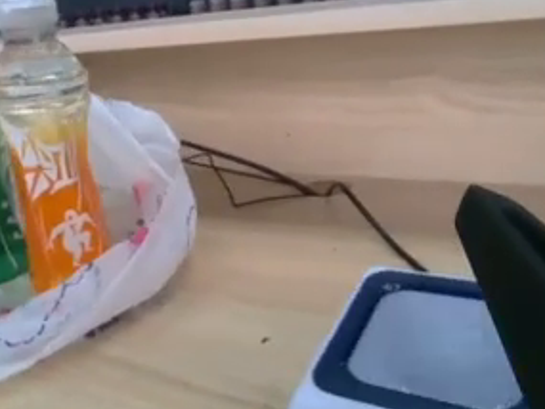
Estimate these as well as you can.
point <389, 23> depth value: 510 millimeters.
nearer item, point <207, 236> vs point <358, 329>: Point <358, 329>.
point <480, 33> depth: 584 millimeters.
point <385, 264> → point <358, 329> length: 207 millimeters.
